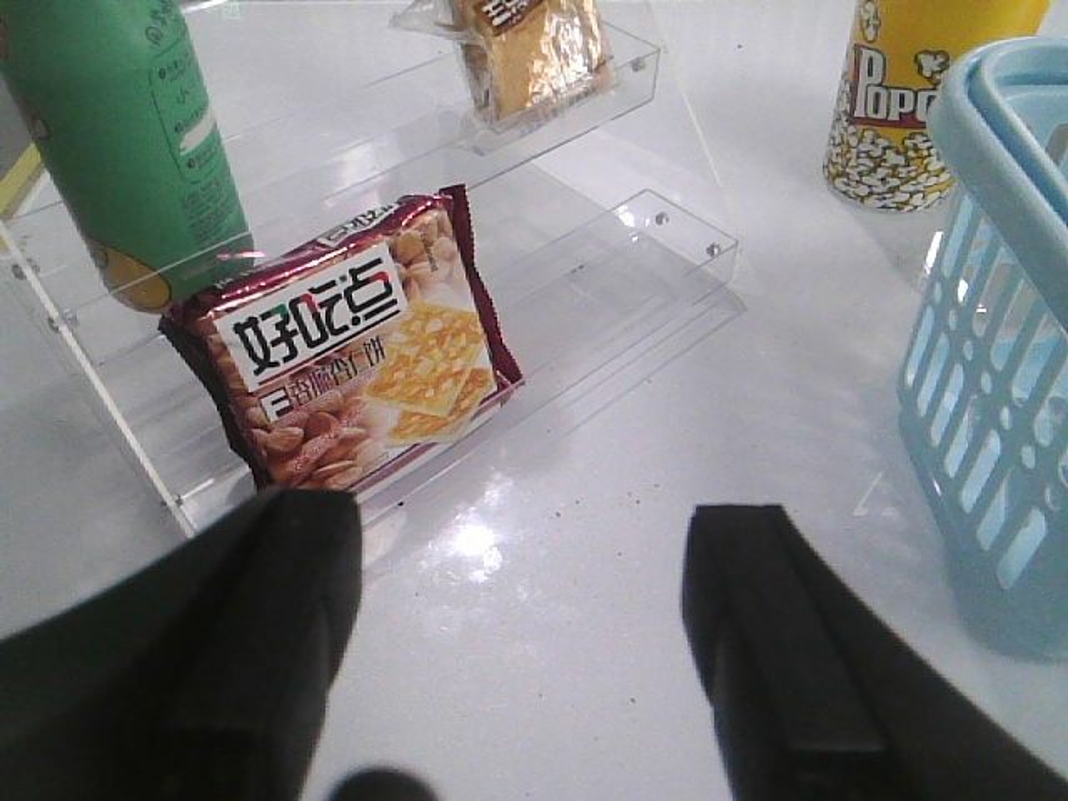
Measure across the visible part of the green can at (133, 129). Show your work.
Physical span: about 6.5 cm
Edges: (49, 170), (207, 94)
Span in pixels = sqrt((207 - 49)^2 + (170 - 94)^2) = 175 px
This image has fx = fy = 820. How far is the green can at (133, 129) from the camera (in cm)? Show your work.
Distance from the camera = focal length * physical span / span in pixels = 820 * 6.5 / 175 = 30.5 cm
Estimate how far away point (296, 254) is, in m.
0.355
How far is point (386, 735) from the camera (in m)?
0.336
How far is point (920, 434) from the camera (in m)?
0.419
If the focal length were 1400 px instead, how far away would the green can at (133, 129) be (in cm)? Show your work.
Distance from the camera = focal length * physical span / span in pixels = 1400 * 6.5 / 175 = 52.0 cm
